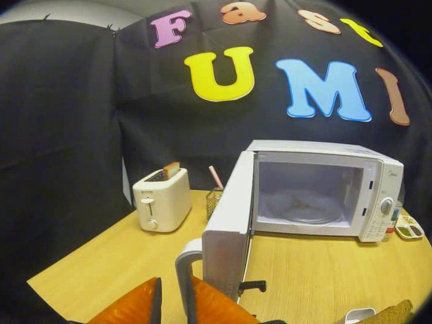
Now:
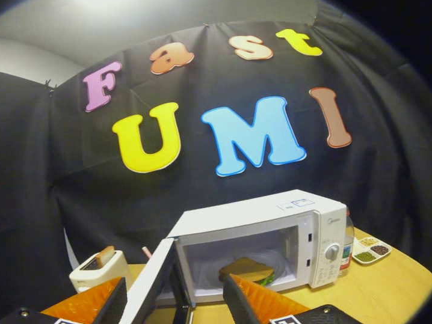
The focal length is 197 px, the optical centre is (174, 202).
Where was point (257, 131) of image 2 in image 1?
[328, 86]
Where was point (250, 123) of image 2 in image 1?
[322, 78]
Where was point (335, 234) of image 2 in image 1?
[392, 188]
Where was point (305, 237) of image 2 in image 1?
[367, 183]
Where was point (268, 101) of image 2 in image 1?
[339, 65]
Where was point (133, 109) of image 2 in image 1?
[206, 48]
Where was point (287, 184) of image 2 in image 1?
[351, 141]
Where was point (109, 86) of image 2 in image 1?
[180, 28]
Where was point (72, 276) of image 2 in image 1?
[136, 186]
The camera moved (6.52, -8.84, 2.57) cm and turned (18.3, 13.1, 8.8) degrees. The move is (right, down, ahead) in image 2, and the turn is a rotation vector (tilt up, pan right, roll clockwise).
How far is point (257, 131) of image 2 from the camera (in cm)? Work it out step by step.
In image 1: (328, 86)
Lens distortion: too large to triangulate
Depth: about 64.6 cm
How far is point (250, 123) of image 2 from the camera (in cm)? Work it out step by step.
In image 1: (322, 78)
Lens distortion: too large to triangulate
Depth: about 65.4 cm
